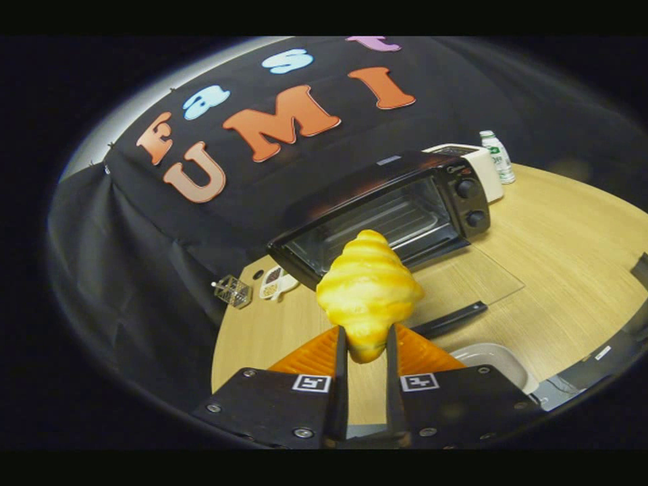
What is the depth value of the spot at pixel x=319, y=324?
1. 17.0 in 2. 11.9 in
1. 17.0 in
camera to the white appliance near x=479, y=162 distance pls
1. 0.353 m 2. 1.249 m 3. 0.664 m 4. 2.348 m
1. 0.353 m
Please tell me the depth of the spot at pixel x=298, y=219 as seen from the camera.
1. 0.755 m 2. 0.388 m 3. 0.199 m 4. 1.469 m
2. 0.388 m
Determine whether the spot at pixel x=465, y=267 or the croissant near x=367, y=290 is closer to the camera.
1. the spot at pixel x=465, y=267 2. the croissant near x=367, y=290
2. the croissant near x=367, y=290
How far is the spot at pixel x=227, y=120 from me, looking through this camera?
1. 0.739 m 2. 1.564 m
1. 0.739 m
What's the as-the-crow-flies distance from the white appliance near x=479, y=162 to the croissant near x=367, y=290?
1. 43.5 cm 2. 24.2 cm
1. 43.5 cm
